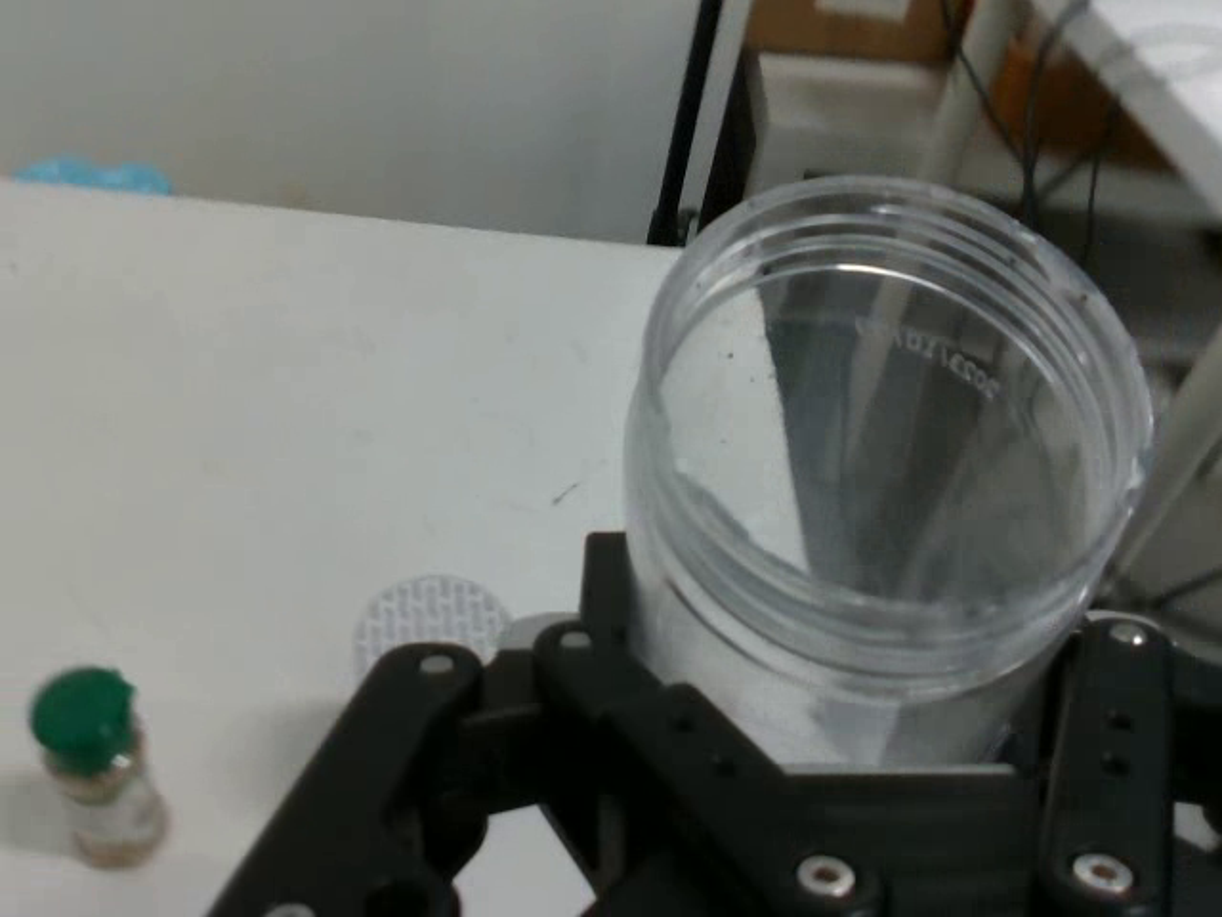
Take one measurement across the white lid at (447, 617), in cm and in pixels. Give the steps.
True span ≈ 5.9 cm
Endpoints: (356, 632), (505, 608)
Span in the image = √((505 − 356)² + (632 − 608)²) = 151 px
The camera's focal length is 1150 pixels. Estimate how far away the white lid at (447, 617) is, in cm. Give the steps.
Depth = focal length × true span / span in the image = 1150 × 5.9 / 151 = 44.9 cm
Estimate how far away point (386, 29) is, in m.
1.09
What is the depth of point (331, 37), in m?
1.09
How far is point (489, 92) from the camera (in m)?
1.16
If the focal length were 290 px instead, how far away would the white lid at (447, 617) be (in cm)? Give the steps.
Depth = focal length × true span / span in the image = 290 × 5.9 / 151 = 11.3 cm
